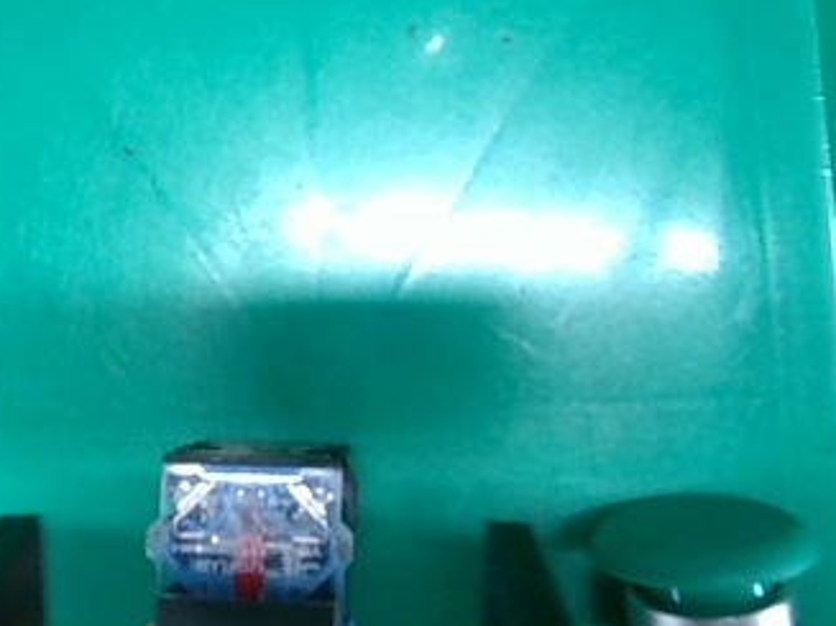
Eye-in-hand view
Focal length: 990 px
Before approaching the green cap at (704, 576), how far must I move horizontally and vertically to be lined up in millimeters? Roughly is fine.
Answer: Right by 76 mm, down by 7 mm.
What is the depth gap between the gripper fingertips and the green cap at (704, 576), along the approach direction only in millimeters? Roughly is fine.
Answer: 8 mm.
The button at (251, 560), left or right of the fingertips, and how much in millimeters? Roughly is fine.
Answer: Left by 4 mm.
